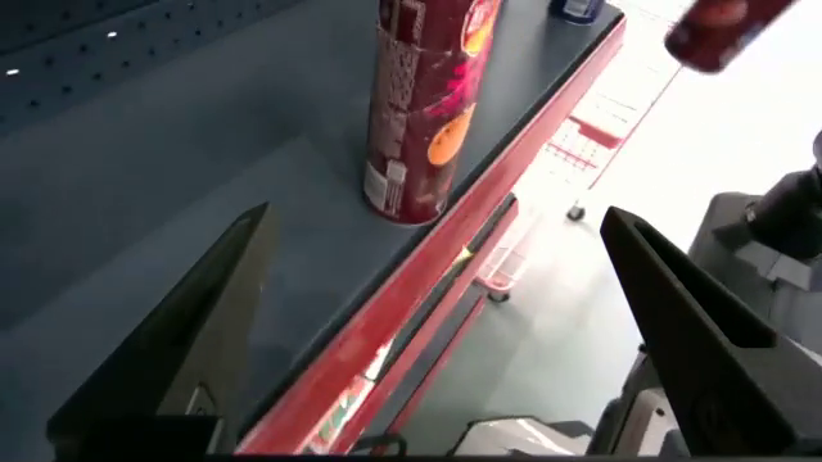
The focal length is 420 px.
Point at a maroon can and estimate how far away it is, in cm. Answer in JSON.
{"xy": [434, 32], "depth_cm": 19.6}
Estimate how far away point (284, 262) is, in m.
0.28
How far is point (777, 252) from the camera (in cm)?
47.7
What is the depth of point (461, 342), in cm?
127.7
